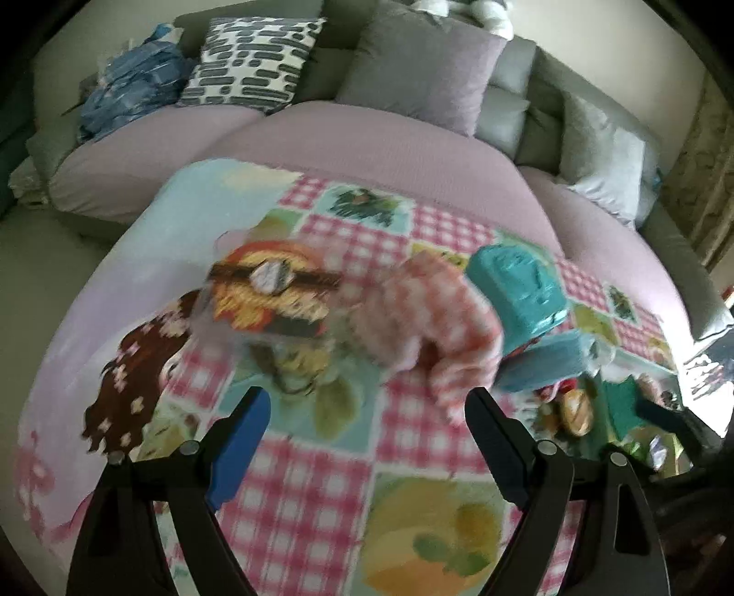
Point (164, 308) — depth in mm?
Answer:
about 210 mm
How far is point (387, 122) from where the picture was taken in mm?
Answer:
about 584 mm
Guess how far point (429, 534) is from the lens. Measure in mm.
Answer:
about 153 mm
